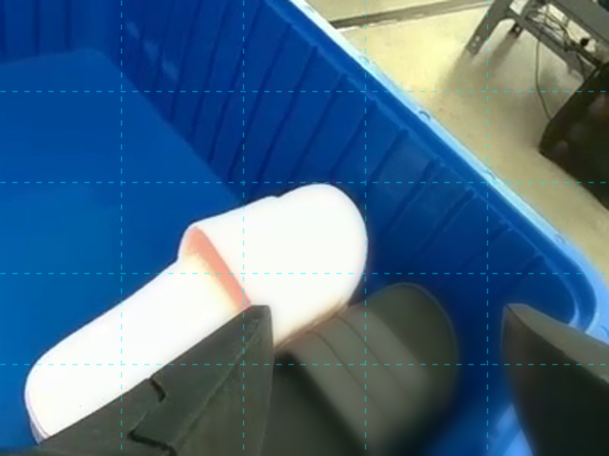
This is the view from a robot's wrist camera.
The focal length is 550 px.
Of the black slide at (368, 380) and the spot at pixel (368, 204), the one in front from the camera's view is the black slide at (368, 380).
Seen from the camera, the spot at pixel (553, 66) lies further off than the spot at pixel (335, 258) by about 3011 mm.
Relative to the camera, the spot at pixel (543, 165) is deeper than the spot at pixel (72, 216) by 2132 mm.
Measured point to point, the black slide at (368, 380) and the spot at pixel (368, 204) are 154 mm apart.
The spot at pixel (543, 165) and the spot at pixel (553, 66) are 1140 mm apart.
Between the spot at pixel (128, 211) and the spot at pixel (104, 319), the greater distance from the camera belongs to the spot at pixel (128, 211).
